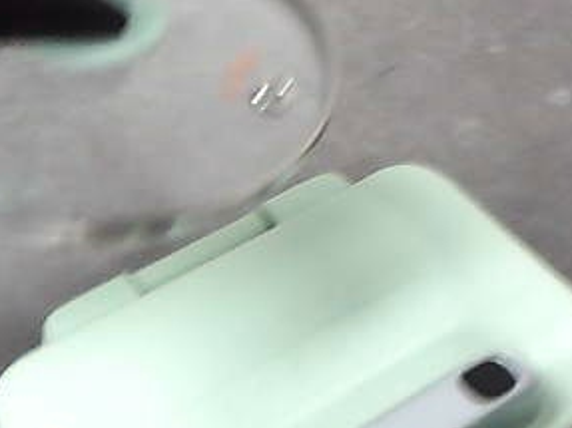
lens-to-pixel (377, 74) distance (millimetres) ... 648
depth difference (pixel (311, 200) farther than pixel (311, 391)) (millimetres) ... 84
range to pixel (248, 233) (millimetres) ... 452
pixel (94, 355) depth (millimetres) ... 397
